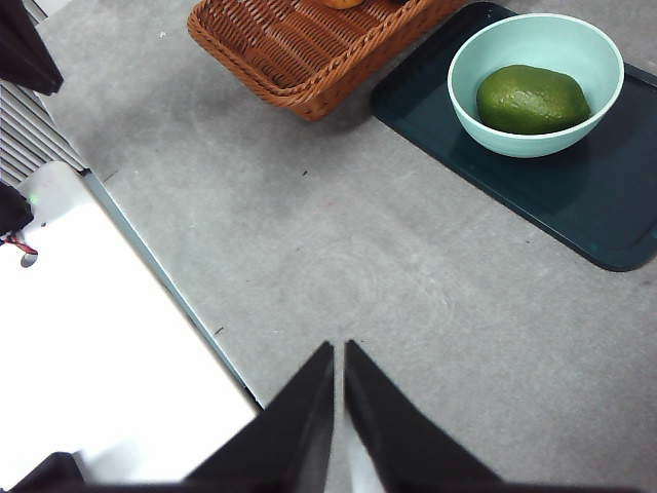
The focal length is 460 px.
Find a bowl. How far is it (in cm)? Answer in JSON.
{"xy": [482, 53], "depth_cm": 37.3}
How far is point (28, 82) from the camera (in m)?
0.251
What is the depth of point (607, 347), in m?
0.303
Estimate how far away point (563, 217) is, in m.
0.345
